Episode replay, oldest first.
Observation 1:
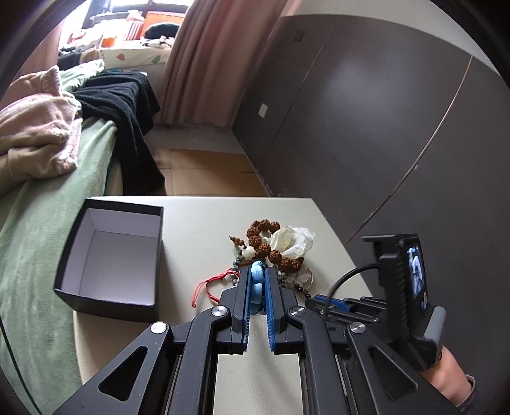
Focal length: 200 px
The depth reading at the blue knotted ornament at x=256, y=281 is 12 cm.
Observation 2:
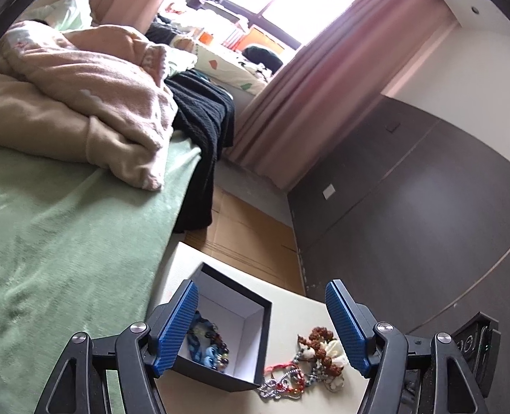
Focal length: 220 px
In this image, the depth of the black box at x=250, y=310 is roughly 27 cm.
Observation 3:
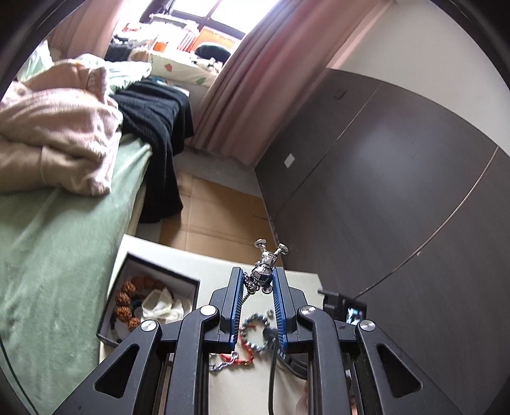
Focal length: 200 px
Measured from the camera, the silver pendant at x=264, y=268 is 13 cm away.
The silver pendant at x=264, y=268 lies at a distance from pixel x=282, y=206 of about 118 cm.
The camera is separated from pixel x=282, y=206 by 129 cm.
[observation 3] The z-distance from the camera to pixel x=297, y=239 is 108 cm.
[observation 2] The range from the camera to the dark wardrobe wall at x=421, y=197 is 78 cm.
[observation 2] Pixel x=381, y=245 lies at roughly 87 cm from the camera.
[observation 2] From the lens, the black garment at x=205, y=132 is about 61 cm away.
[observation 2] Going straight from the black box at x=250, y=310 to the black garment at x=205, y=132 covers 51 cm.
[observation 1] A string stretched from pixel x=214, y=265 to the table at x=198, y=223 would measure 7 cm.
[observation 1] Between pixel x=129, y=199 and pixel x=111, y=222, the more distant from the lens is pixel x=129, y=199.
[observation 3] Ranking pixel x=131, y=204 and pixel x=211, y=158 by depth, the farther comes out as pixel x=211, y=158.
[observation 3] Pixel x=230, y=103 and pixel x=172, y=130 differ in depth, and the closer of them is pixel x=172, y=130.
